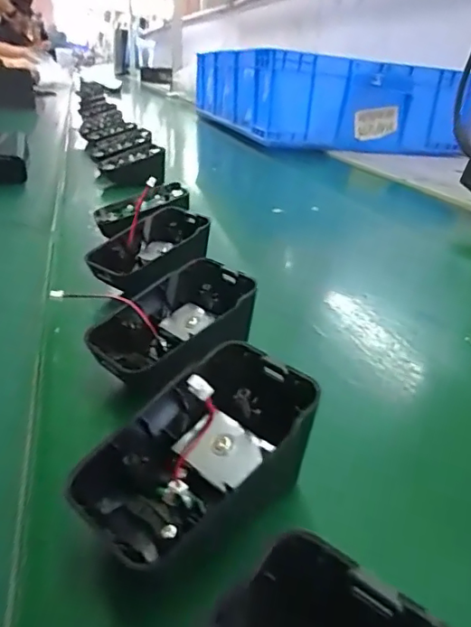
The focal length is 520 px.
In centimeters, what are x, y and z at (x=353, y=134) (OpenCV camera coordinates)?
(20.4, -30.7, 84.5)

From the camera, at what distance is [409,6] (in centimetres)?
112.9

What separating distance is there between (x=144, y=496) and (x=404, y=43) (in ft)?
4.564

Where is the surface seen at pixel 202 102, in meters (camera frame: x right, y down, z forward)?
(-0.075, -0.507, 1.209)

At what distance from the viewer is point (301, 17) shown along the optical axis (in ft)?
5.239

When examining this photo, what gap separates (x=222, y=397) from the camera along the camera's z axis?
17.2 cm

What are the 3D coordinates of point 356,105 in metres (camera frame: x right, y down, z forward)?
(0.202, -0.346, 0.816)

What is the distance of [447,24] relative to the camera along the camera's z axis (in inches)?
42.17

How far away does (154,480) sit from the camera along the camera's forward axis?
0.531 ft

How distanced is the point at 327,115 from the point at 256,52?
0.152 metres

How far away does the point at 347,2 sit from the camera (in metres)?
1.327

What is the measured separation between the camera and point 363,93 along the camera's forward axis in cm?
80.0

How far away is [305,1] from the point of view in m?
1.549

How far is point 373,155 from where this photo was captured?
2.837 feet

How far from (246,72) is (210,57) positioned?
0.728 feet
